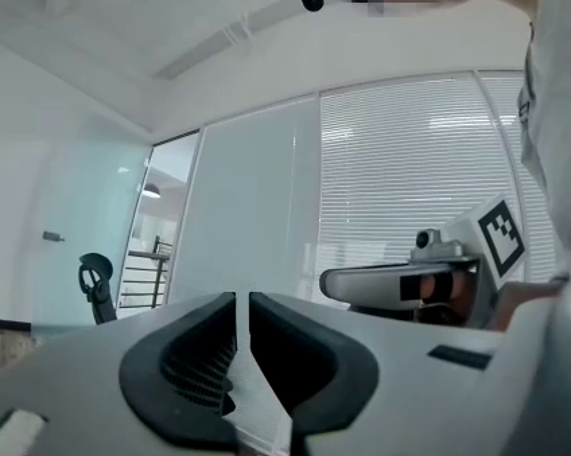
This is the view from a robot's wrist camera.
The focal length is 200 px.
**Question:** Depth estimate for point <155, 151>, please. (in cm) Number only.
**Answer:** 209.9

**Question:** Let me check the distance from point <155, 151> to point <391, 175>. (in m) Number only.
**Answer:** 2.533

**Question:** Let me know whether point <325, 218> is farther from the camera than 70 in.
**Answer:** nope

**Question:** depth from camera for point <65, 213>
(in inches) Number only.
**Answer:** 48.2

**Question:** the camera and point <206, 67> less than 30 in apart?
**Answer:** nope

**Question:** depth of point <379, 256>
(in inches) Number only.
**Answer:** 42.0

